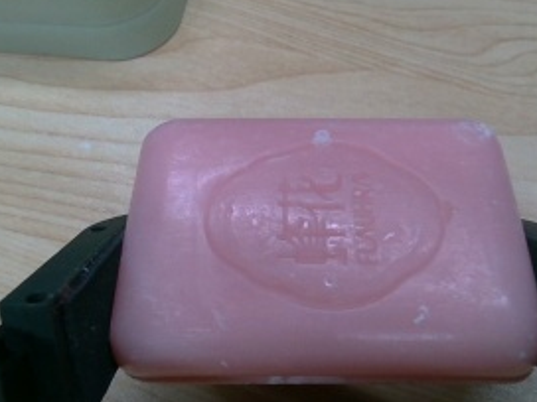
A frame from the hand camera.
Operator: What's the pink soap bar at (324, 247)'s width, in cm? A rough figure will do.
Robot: Best guess: 5 cm.
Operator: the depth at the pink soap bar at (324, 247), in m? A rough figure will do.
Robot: Close to 0.07 m.
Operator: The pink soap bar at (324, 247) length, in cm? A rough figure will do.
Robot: It comes to about 7 cm.
